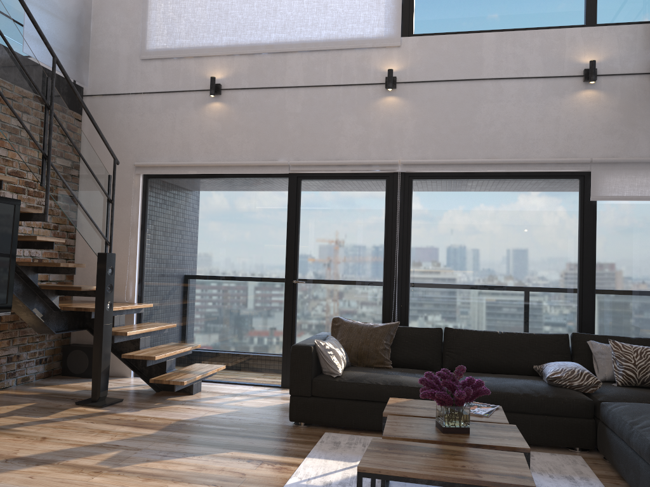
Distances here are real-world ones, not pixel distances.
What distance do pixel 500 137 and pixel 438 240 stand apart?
1.06 meters

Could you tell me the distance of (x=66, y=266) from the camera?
4.30 m

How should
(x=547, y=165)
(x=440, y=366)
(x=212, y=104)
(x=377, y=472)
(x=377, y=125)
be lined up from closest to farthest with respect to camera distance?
1. (x=377, y=472)
2. (x=440, y=366)
3. (x=547, y=165)
4. (x=377, y=125)
5. (x=212, y=104)

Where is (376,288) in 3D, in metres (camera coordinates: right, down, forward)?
(0.48, 0.34, 5.22)

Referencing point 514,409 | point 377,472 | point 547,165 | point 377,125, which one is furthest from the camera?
point 377,125

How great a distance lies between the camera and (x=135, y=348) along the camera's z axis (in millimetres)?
5109

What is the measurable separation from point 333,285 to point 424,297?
2.80 feet

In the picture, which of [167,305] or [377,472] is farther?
[167,305]

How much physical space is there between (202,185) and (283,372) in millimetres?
2007

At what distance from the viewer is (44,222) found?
17.5 feet

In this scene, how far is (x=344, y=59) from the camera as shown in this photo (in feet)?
17.4

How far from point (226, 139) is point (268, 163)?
52cm

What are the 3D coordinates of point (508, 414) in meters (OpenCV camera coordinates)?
(1.21, 1.07, 3.69)

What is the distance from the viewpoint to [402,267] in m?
5.14

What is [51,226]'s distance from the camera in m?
5.43

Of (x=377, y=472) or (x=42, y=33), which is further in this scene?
(x=42, y=33)

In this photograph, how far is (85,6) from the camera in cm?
576

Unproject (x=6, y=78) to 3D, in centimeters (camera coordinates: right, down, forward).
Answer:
(-203, -110, 358)

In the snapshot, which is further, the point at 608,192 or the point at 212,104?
the point at 212,104

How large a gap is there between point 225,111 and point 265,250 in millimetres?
1430

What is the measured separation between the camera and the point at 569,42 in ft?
16.0

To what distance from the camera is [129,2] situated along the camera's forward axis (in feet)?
19.0

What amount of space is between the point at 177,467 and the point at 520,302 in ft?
10.6
